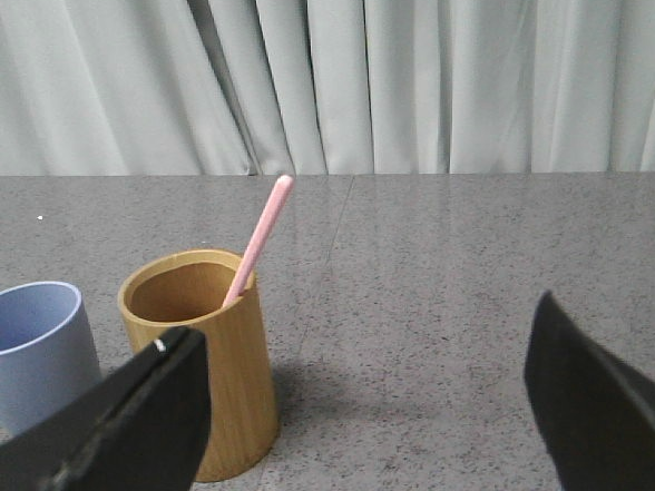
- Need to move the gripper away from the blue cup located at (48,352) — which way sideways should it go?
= right
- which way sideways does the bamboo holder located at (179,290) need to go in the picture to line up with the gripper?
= right
